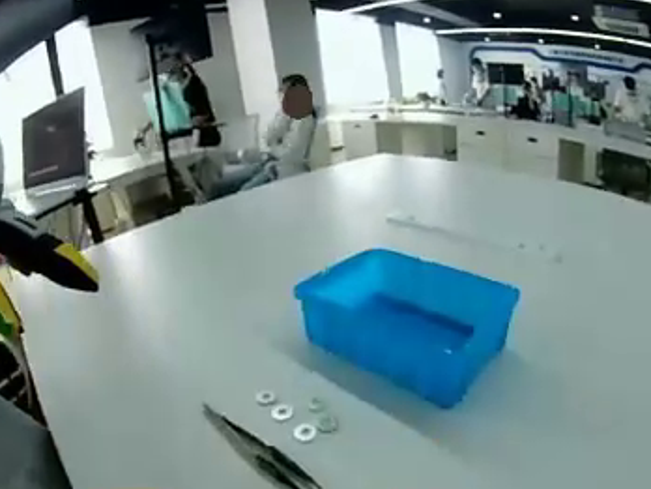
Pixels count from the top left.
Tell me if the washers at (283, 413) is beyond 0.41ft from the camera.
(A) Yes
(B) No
A
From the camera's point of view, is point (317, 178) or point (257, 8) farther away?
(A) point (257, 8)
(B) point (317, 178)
A
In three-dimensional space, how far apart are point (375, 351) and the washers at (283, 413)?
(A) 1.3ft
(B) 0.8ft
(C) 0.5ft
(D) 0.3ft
D
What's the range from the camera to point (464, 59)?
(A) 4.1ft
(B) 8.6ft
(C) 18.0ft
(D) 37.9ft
C
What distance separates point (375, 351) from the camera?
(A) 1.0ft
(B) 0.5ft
A
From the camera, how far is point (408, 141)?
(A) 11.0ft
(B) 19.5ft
A
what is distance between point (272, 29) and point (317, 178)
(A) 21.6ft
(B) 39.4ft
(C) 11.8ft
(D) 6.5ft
C
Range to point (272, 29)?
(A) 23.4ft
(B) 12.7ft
B
